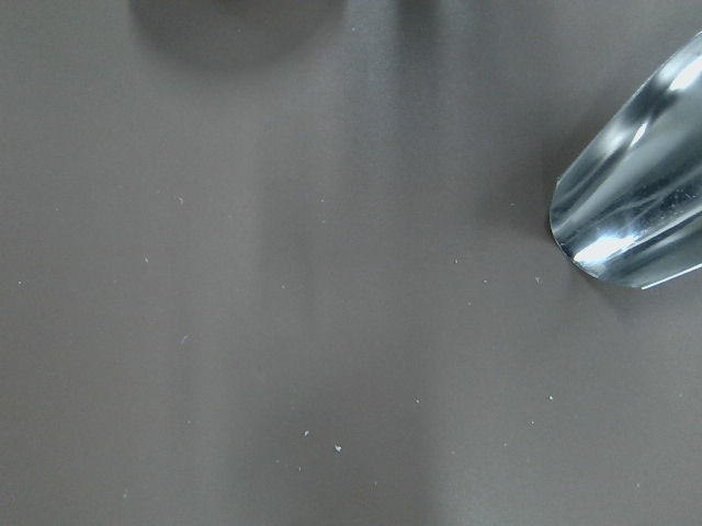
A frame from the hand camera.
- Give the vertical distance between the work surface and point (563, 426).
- It's 0.0 cm up.
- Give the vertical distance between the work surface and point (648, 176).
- It's 1.9 cm up.
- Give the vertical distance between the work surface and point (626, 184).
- Its height is 1.7 cm.
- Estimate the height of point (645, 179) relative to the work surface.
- It's 1.9 cm up.
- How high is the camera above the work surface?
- It's 28.7 cm up.
